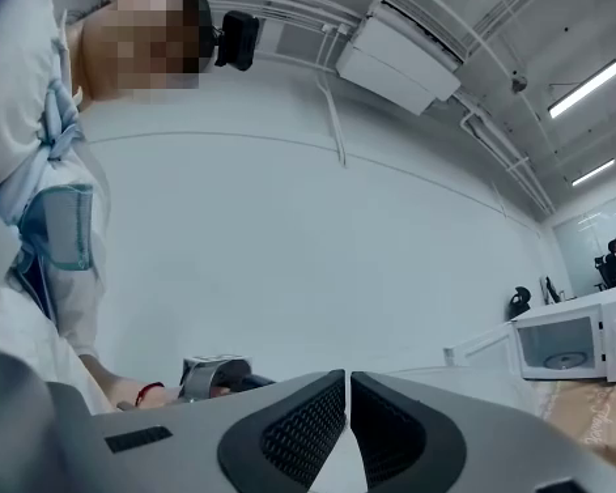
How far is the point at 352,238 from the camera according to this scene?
94.5 cm

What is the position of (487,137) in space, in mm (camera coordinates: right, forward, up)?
(1987, 1617, 1368)

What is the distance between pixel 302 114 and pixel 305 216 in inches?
33.48

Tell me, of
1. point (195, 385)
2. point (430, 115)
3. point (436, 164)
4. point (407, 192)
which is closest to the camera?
point (195, 385)

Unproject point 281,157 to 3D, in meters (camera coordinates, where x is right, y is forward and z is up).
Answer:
(-0.148, 1.046, 0.474)

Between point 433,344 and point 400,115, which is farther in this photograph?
point 400,115

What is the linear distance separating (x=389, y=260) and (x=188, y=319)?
0.91 m

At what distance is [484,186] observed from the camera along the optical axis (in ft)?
6.61

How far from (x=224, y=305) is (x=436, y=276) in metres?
1.12

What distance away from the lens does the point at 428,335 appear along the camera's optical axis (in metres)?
0.83

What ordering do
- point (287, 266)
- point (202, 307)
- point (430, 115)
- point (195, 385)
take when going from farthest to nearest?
1. point (430, 115)
2. point (287, 266)
3. point (202, 307)
4. point (195, 385)

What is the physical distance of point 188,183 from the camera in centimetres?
83.5

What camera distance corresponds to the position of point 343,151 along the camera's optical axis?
1.20m

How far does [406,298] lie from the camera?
89.0 cm

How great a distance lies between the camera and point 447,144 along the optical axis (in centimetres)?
206.3

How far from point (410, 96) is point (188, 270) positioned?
2059mm

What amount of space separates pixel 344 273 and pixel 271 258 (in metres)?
0.32

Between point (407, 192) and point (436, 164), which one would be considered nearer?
point (407, 192)

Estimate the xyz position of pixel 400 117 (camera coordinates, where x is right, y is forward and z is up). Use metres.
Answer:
(0.954, 1.872, 1.472)

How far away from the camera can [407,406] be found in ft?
0.18

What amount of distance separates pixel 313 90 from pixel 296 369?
6.325 ft

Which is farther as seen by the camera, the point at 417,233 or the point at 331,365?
the point at 417,233

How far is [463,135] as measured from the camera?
2251 mm
